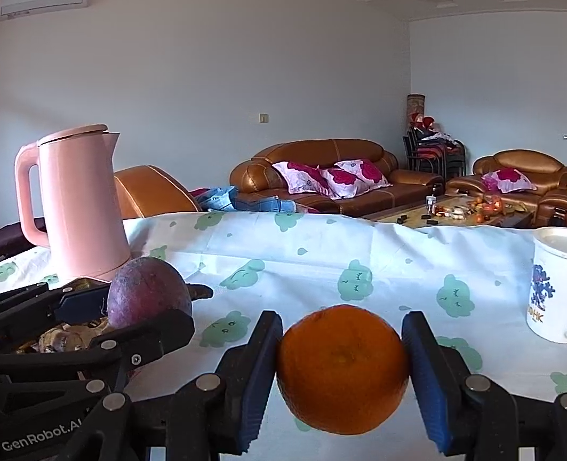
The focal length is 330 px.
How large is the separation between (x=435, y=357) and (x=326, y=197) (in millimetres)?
2485

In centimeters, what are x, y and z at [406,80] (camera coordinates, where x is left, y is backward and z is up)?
(-170.6, -414.7, 219.2)

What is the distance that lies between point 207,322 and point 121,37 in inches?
105.74

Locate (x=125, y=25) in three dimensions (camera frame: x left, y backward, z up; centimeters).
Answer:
(135.9, -204.3, 161.4)

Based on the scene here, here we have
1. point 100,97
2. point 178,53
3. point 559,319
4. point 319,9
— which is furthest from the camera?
point 319,9

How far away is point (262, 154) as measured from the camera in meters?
2.93

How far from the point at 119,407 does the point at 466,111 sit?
15.150 ft

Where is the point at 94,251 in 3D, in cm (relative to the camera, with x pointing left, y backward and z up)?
(28.7, -43.3, -2.9)

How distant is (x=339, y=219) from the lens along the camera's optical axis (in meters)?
0.45

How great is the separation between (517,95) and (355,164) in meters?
2.37

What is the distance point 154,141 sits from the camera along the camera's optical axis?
244.7 cm

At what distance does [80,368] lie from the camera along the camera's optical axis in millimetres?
99

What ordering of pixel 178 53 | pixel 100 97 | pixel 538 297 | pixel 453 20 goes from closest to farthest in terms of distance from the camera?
pixel 538 297 < pixel 100 97 < pixel 178 53 < pixel 453 20

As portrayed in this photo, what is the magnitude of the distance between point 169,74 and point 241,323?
264.1cm

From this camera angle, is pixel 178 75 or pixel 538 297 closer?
pixel 538 297

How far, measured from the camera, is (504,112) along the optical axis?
321.8 cm

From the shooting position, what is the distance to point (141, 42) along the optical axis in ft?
7.11

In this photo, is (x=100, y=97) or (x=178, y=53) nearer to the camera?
(x=100, y=97)

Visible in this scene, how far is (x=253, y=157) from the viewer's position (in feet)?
9.89

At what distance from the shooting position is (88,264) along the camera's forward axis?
429mm

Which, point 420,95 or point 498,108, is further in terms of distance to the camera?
point 420,95

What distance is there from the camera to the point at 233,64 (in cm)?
269.8

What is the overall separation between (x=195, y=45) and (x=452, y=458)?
3.02 metres
